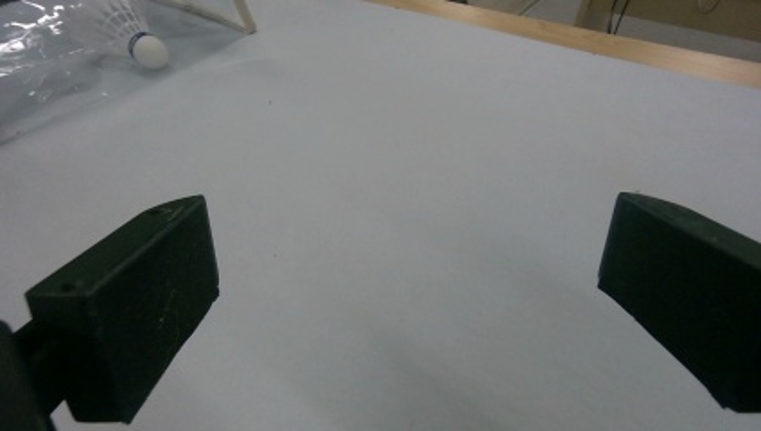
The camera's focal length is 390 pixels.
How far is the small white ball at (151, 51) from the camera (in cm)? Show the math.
Physical span ~ 2.7 cm
Endpoints: (139, 64), (162, 41)
Span in pixels = sqrt((162 - 139)**2 + (64 - 41)**2) = 33 px
Depth = focal length * physical span / span in pixels = 390 * 2.7 / 33 = 31.9 cm
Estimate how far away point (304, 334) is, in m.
0.17
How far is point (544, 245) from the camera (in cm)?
19.8
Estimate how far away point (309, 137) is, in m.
0.27
